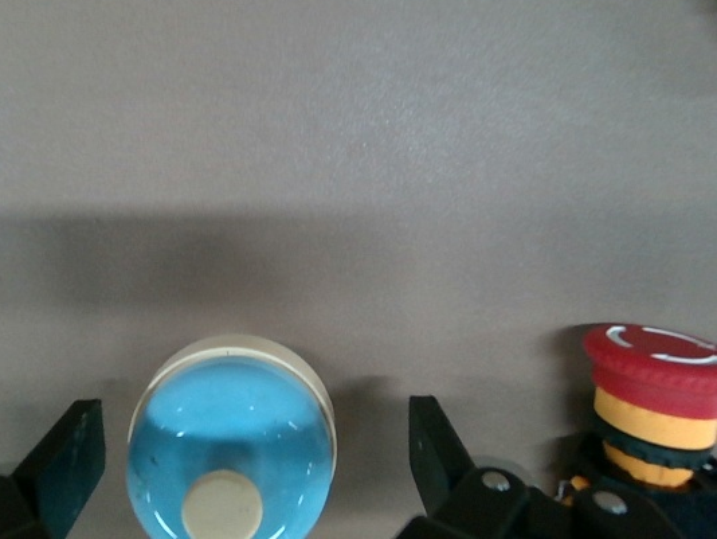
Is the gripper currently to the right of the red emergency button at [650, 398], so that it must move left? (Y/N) N
